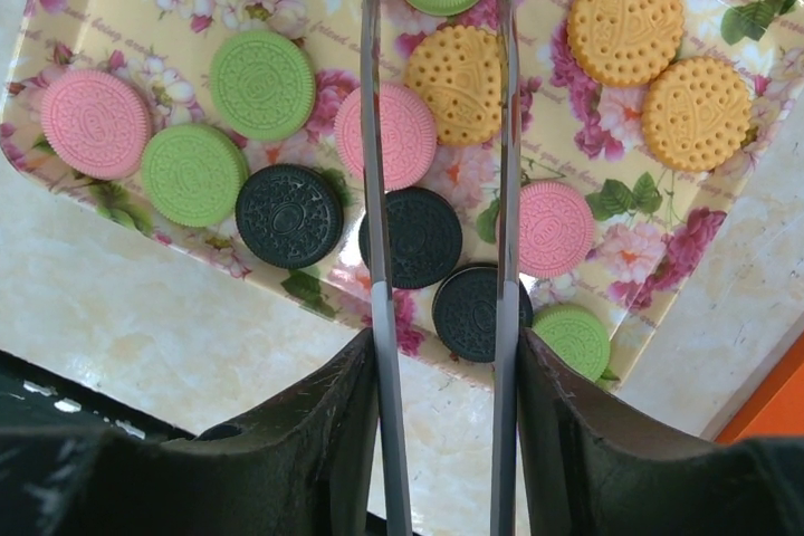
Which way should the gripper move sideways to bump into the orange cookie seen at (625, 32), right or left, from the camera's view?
Right

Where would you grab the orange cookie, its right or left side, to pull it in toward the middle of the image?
Left

